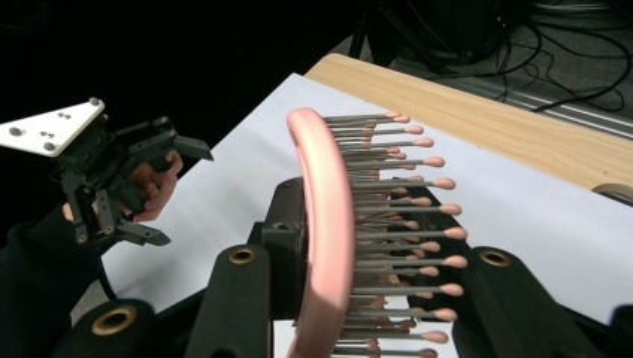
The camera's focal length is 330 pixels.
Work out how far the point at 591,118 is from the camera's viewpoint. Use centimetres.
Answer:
112.4
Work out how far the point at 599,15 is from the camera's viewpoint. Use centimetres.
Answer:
134.2
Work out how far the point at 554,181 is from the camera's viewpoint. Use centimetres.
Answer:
36.2
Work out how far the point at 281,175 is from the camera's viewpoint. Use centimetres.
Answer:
52.1
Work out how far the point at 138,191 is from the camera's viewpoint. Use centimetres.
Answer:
36.3
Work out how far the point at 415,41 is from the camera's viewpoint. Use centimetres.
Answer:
143.8
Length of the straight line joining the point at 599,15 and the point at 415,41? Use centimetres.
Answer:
74.2
